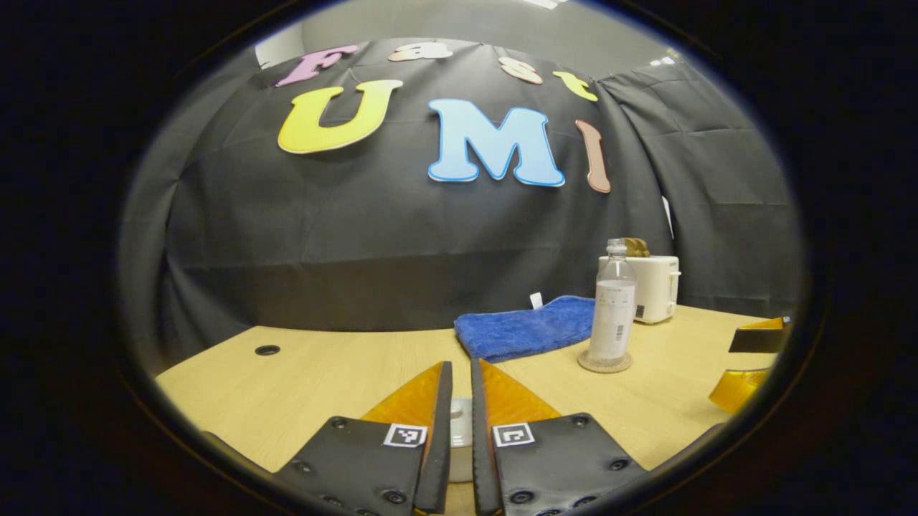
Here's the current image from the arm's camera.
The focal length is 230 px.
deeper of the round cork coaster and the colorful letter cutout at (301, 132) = colorful letter cutout
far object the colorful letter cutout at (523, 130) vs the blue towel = colorful letter cutout
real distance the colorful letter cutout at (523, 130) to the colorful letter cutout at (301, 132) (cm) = 62.6
